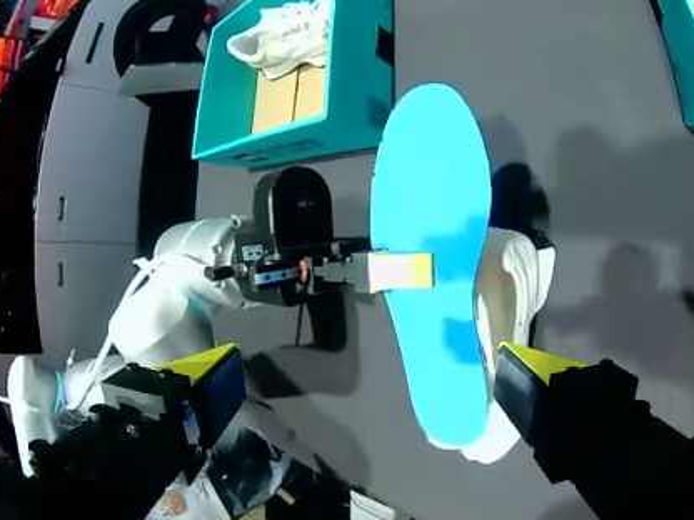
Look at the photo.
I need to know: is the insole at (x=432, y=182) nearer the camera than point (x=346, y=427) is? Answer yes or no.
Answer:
yes
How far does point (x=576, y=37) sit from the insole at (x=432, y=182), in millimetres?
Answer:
roughly 318 millimetres
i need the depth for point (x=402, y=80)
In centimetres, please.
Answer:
roughly 46.9 centimetres
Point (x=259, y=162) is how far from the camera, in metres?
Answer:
roughly 0.649 metres
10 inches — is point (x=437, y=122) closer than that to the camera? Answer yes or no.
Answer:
yes
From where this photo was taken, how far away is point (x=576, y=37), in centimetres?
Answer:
roughly 29.8 centimetres
